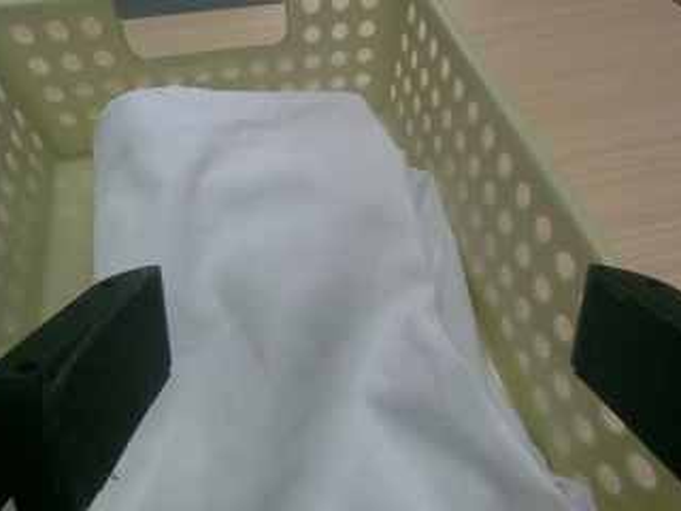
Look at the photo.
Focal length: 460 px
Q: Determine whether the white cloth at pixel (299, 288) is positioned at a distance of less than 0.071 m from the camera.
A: no
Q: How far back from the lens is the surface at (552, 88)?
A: approx. 0.315 m
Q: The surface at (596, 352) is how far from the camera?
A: approx. 0.088 m
